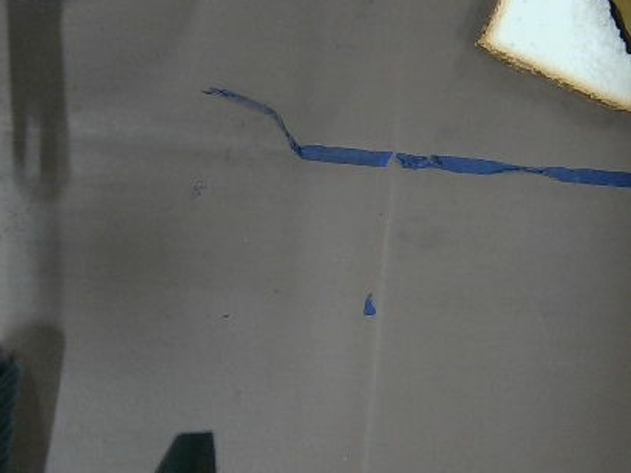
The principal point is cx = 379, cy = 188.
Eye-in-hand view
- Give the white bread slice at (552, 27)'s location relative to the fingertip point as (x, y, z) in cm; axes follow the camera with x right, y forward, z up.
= (9.5, 28.4, 15.8)
